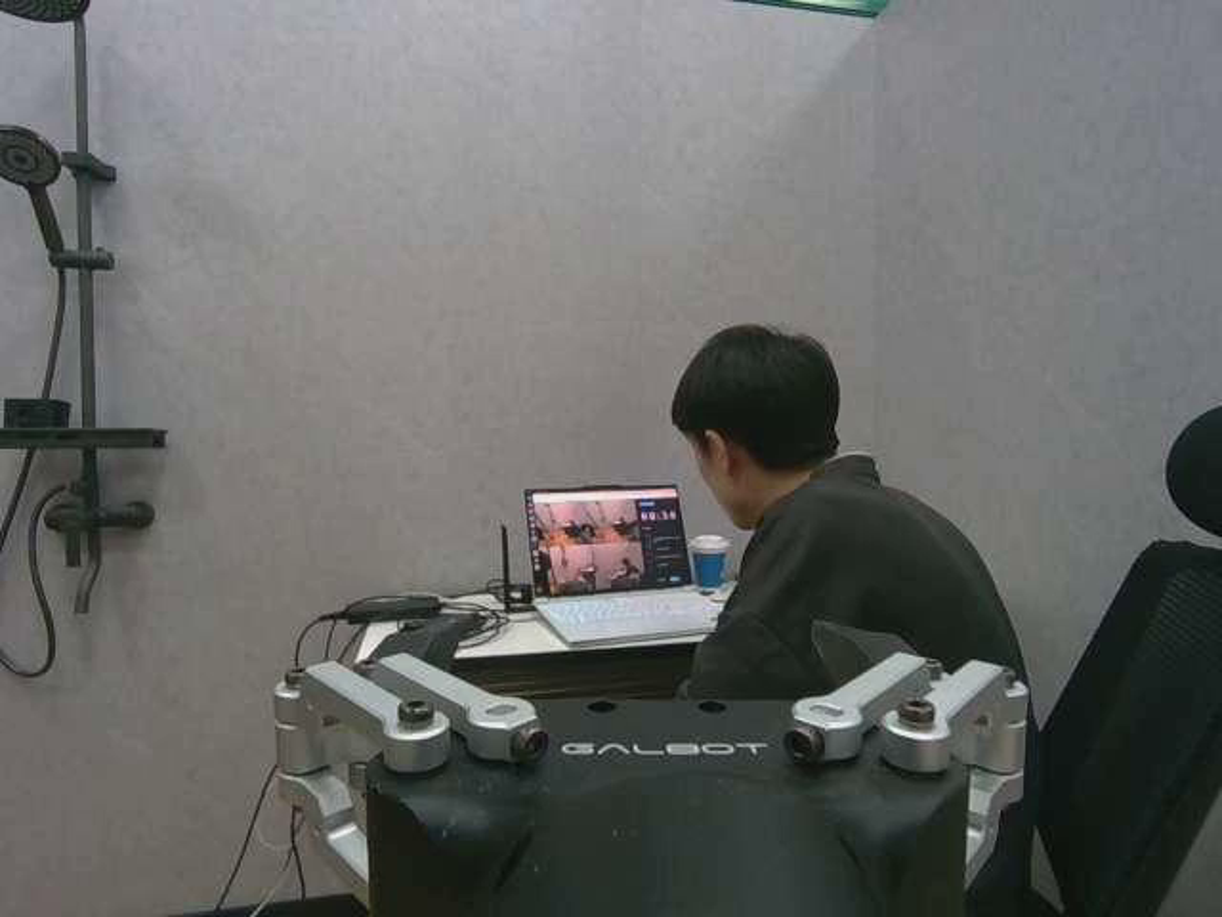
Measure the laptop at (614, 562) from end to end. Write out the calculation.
Physical span ≈ 33.6 cm
Edge pixels: (533, 570), (687, 555)
Span in pixels = √((687 − 533)² + (570 − 555)²) = 155 px
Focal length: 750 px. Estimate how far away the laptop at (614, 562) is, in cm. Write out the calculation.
Distance from the camera = focal length × physical span / span in pixels = 750 × 33.6 / 155 = 162.6 cm
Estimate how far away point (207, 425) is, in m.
1.604
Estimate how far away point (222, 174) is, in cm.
159.8
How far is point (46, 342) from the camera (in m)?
1.536
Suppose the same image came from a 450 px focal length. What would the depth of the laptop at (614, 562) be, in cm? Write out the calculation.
Distance from the camera = focal length × physical span / span in pixels = 450 × 33.6 / 155 = 97.5 cm
